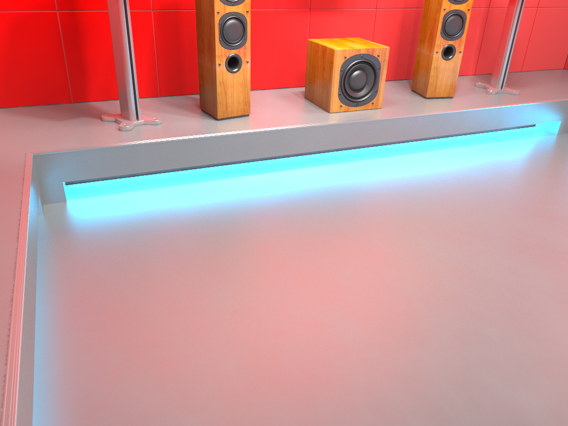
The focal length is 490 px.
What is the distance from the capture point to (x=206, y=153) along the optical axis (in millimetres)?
2482

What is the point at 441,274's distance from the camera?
1.89 metres

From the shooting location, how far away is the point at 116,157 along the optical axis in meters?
2.31

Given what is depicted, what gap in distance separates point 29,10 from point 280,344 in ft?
7.37

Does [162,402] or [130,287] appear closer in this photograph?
[162,402]

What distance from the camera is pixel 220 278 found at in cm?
182

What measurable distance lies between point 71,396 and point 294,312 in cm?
71

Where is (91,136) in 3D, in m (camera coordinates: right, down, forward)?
(-0.94, -0.37, 2.39)

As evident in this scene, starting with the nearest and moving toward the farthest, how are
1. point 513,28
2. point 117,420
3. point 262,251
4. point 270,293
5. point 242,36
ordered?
point 117,420, point 270,293, point 262,251, point 242,36, point 513,28

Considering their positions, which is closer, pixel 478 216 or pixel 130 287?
pixel 130 287

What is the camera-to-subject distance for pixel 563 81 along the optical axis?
3862 mm

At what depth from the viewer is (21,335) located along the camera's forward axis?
1.17m

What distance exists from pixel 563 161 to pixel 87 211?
2.74 meters

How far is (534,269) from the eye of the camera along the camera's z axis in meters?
1.94

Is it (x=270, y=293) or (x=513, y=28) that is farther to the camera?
(x=513, y=28)

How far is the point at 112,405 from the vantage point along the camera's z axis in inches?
51.2

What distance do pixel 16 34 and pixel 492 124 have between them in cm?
284

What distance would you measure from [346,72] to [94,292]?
72.4 inches

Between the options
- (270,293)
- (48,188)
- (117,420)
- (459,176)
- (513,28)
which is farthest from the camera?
(513,28)

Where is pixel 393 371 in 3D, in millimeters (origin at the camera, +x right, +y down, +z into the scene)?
(321, 464, 1442)

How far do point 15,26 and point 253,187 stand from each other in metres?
1.52

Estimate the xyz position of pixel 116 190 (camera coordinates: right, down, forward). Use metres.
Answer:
(-0.83, -0.11, 2.44)

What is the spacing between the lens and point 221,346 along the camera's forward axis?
151 centimetres
